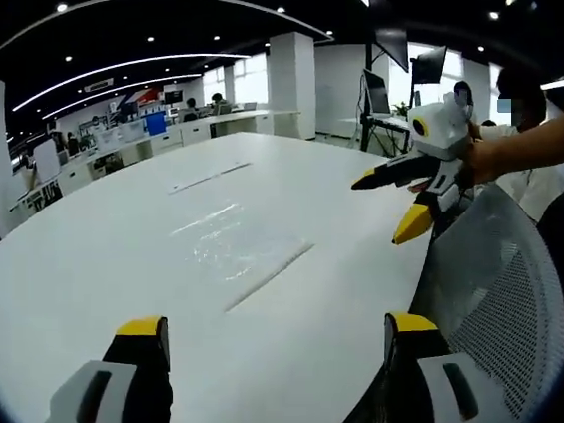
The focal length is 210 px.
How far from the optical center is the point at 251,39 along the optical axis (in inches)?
155.76

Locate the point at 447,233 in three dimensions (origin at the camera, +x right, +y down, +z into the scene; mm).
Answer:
(289, 35, 282)

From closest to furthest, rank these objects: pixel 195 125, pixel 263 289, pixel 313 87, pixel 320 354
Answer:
pixel 320 354 < pixel 263 289 < pixel 195 125 < pixel 313 87

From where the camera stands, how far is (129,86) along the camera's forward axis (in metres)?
4.559

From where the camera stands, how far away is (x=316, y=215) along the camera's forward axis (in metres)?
0.406

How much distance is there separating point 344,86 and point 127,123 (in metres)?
4.494

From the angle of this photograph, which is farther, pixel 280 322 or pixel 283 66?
pixel 283 66

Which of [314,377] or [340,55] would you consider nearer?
[314,377]

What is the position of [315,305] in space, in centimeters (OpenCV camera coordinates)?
(4.1, 11.1, 23.1)

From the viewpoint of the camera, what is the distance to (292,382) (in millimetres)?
149

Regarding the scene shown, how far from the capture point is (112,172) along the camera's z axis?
3.371 meters

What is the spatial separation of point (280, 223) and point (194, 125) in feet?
8.298

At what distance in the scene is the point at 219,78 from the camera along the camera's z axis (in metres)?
5.831

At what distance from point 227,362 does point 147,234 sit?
11.82 inches

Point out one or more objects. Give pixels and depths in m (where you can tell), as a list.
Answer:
- white desk [99,238]: 0.335 m
- clear resealable bag [237,248]
- table [78,249]

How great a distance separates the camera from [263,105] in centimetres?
518.4

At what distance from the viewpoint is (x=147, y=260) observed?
28.9 cm

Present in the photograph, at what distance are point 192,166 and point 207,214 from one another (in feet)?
1.306
